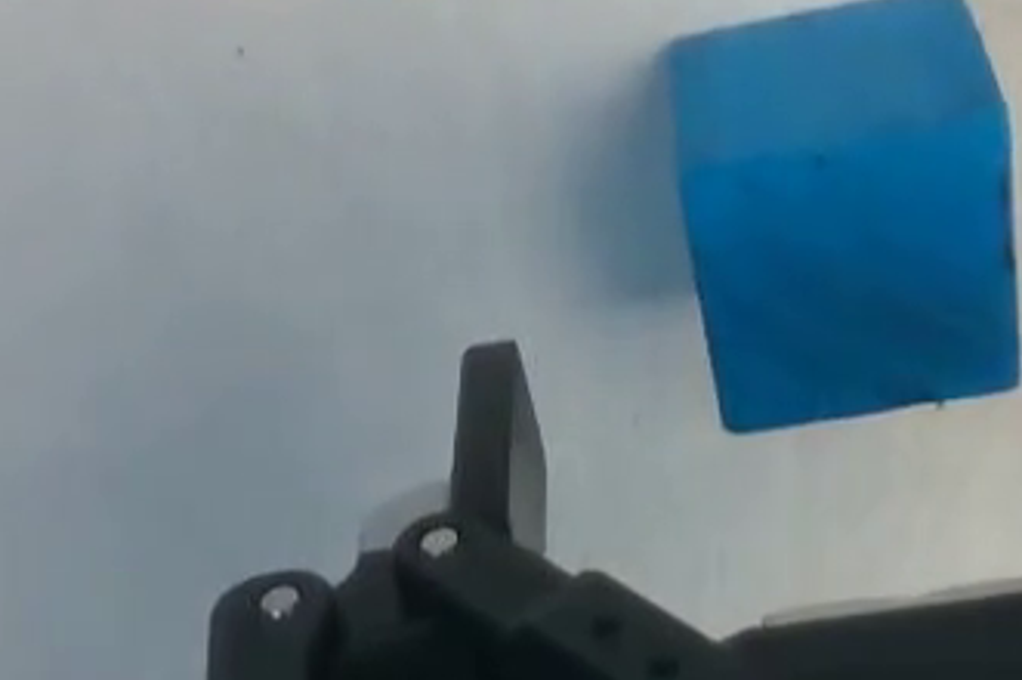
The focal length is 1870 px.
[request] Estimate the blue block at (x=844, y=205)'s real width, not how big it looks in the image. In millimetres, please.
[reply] 48
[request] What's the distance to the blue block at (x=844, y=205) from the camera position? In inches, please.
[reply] 11.1
